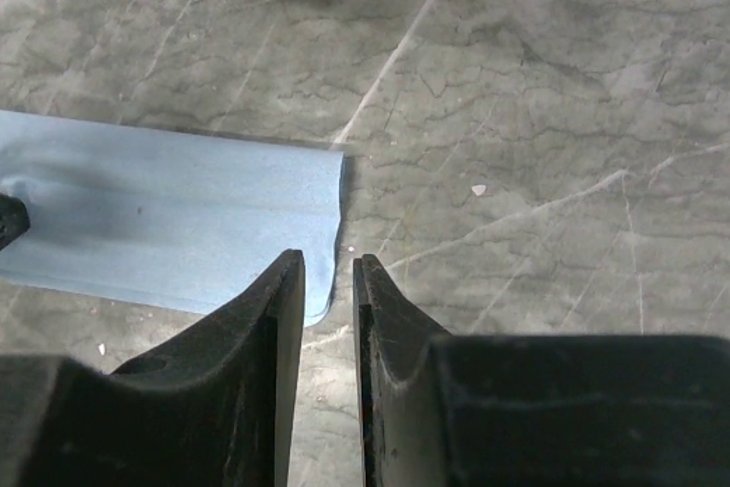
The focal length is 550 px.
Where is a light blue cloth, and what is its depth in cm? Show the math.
Pixel: (157, 218)
Endpoints: (149, 304), (169, 132)
Size in pixels = √((169 - 149)² + (304 - 132)²) = 173 px
Physical size ≈ 6.5 cm
Depth = focal length · physical size / size in pixels = 550 · 6.5 / 173 = 20.7 cm
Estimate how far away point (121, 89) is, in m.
0.205
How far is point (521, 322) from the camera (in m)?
0.184
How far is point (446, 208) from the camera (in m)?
0.187
